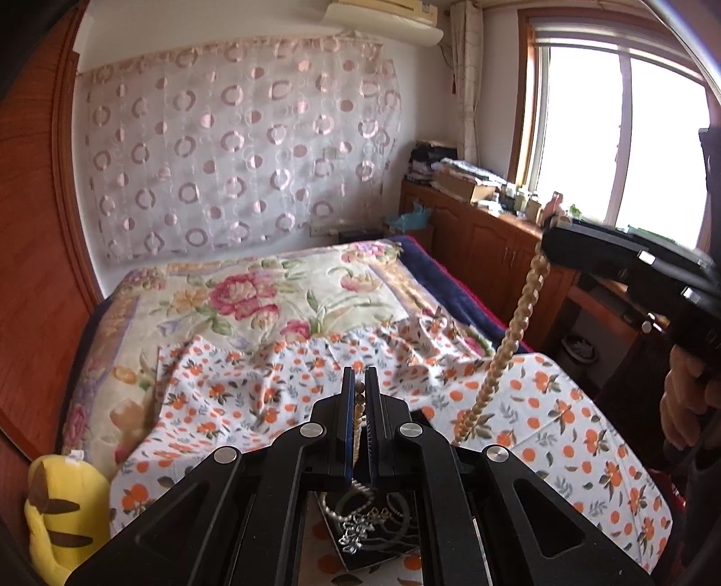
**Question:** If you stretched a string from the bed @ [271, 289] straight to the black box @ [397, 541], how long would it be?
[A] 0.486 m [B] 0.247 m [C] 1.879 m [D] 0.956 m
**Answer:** D

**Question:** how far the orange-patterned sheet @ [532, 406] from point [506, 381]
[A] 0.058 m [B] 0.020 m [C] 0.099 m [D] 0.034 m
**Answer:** A

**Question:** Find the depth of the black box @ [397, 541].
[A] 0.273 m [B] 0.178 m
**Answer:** B

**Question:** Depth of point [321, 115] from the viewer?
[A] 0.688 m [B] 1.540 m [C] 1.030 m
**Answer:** B

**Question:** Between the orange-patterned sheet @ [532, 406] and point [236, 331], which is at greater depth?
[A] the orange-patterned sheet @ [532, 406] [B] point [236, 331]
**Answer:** B

